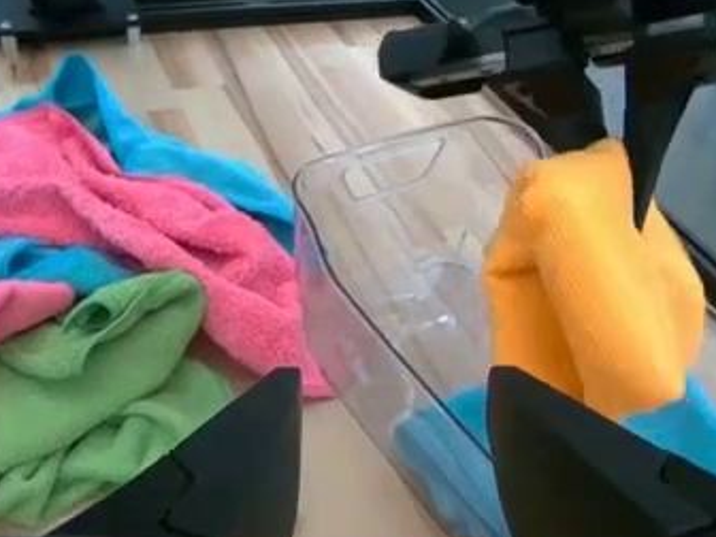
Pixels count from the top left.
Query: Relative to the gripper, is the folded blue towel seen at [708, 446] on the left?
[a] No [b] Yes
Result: [a] No
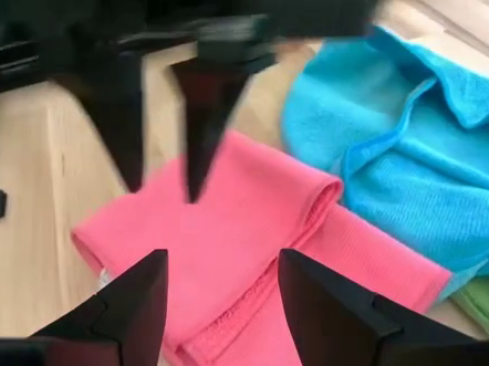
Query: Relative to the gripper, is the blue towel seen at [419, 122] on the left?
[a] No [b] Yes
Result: [a] No
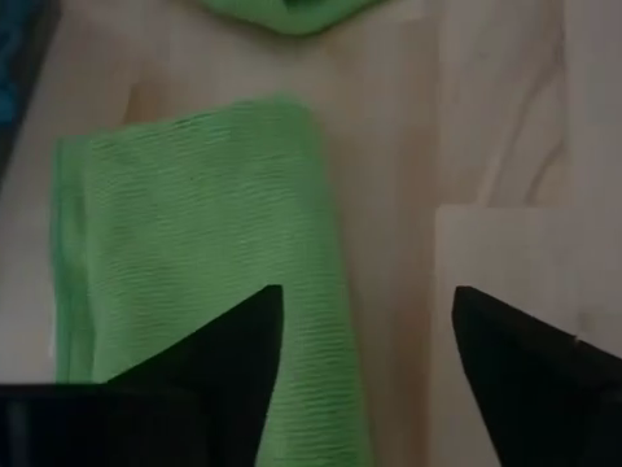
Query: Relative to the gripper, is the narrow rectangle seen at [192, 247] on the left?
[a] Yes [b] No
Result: [a] Yes
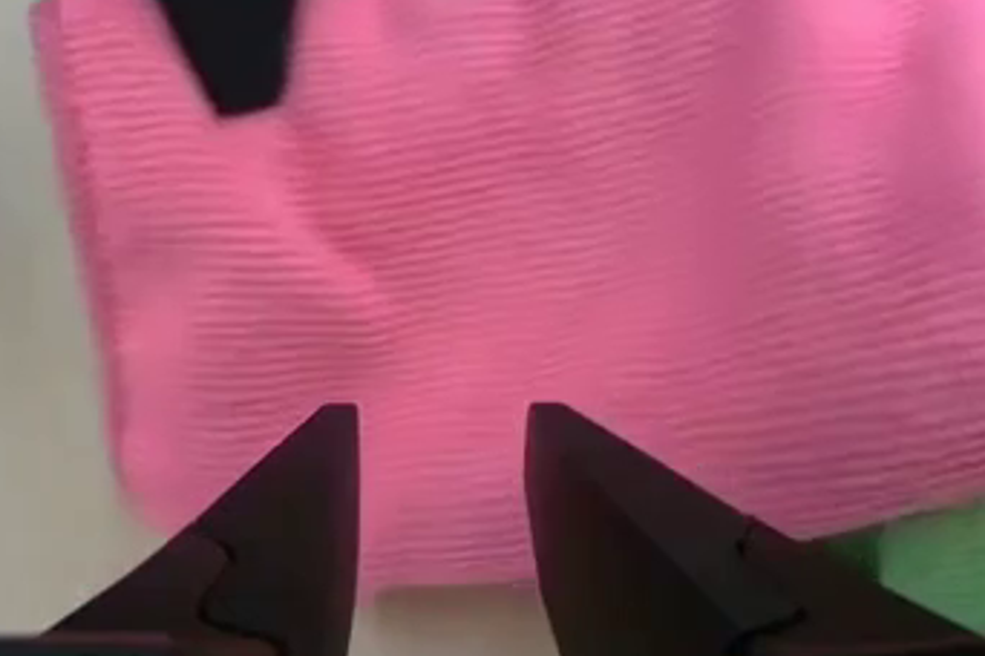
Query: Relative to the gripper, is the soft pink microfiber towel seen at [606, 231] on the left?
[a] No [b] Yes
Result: [a] No
